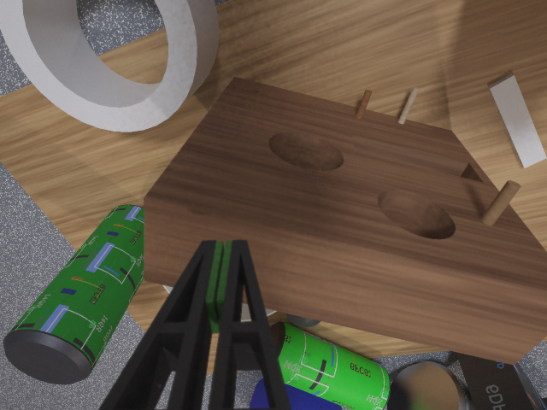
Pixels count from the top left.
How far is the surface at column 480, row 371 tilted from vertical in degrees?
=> 0 degrees.
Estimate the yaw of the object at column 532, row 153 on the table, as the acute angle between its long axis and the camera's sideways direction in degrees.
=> 53 degrees.
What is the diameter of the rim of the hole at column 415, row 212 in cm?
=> 3.2 cm.
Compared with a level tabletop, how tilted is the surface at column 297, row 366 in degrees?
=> 38 degrees.
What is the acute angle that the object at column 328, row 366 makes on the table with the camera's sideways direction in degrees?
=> 28 degrees.
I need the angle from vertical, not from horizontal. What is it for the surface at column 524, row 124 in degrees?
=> 90 degrees.
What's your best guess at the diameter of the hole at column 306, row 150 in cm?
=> 3.7 cm.
